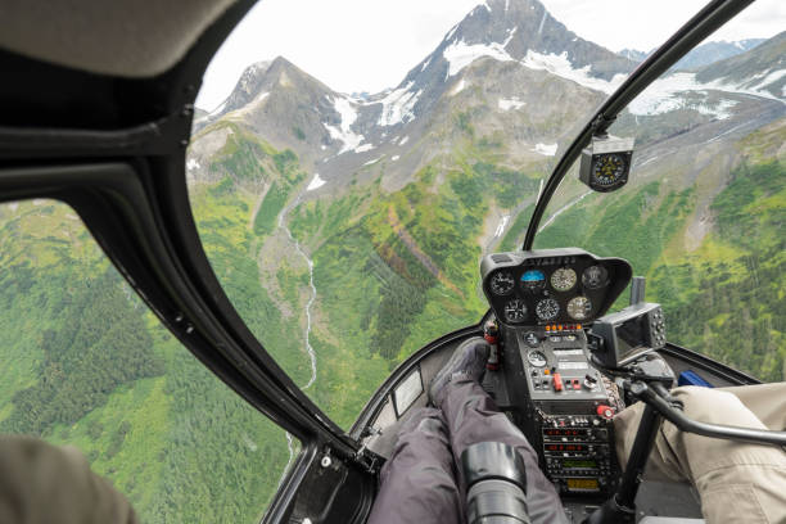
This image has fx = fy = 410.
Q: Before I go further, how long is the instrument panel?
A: 15.6 in
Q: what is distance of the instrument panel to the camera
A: 44.8 in
